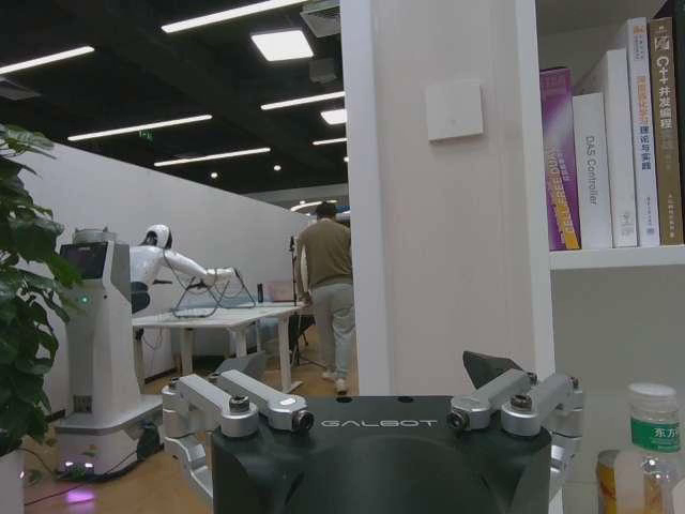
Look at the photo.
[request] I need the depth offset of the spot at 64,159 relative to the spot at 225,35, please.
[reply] -1.57 m
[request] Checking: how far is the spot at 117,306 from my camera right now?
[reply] 2.30 m
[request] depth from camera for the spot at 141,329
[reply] 3.19 m
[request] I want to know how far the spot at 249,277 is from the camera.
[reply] 5.52 m
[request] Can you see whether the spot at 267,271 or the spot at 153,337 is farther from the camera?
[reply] the spot at 267,271
